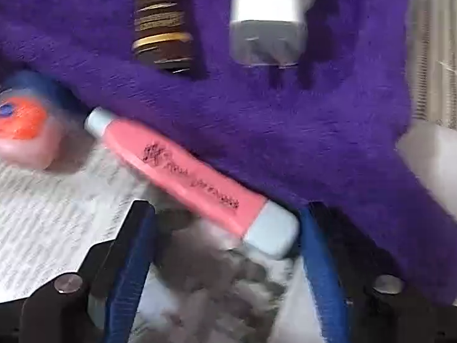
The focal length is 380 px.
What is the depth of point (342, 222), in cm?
10.0
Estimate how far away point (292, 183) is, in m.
0.110
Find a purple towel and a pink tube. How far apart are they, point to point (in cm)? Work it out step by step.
Purple towel: pixel (313, 130), depth ≈ 10.1 cm
Pink tube: pixel (217, 197), depth ≈ 12.0 cm
Offset in the image plane ≈ 3.5 cm
Depth offset = 12.0 - 10.1 = 1.9 cm
Straight-line distance = √(offset in the image plane² + depth offset²) = √(3.5² + 1.9²) = 4.0 cm
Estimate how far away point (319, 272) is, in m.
0.092
